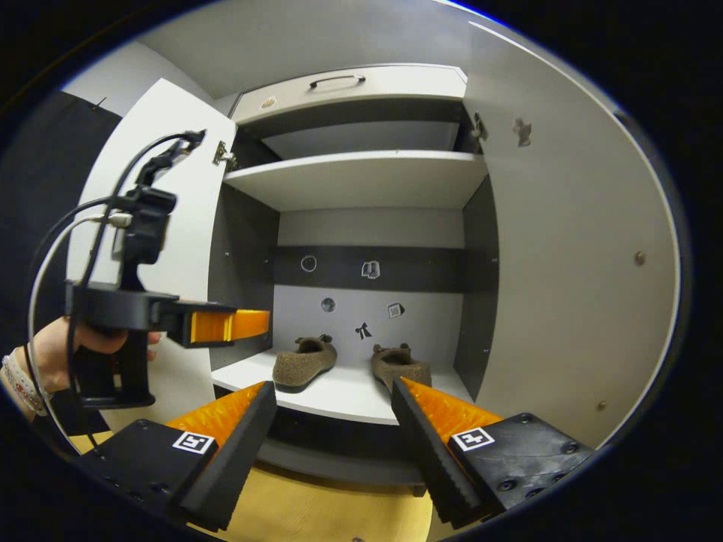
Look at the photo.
Q: Tell me the distance from the viewpoint to the spot at pixel [449, 290]. [centimeters] A rough figure will do. Number only.
A: 55
Q: Tell me the distance from the viewpoint to the spot at pixel [213, 228]. [centimeters] A rough figure will do. Number only.
A: 39
Q: Tell me the distance from the viewpoint to the spot at pixel [180, 374]. [centimeters] A rough figure will do. Number only.
A: 28
Q: Tell me the distance from the viewpoint to the spot at pixel [281, 157]. [centimeters] A rough figure will do. Number only.
A: 61
Q: Tell me the distance from the viewpoint to the spot at pixel [242, 194]. [centimeters] A rough figure will do. Number only.
A: 47
